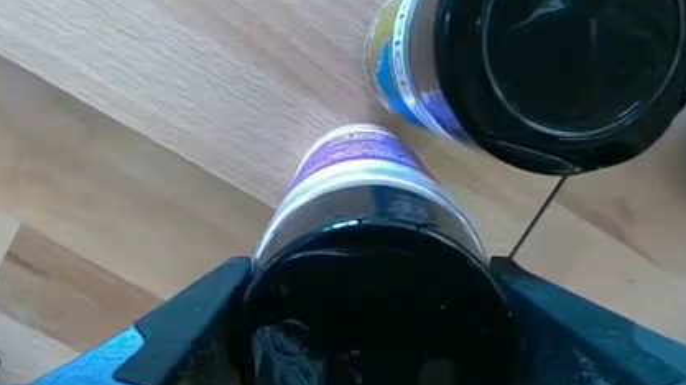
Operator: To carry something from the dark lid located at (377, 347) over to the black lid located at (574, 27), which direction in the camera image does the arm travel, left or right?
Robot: Right.
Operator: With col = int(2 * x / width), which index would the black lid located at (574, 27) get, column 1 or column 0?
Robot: Column 1.
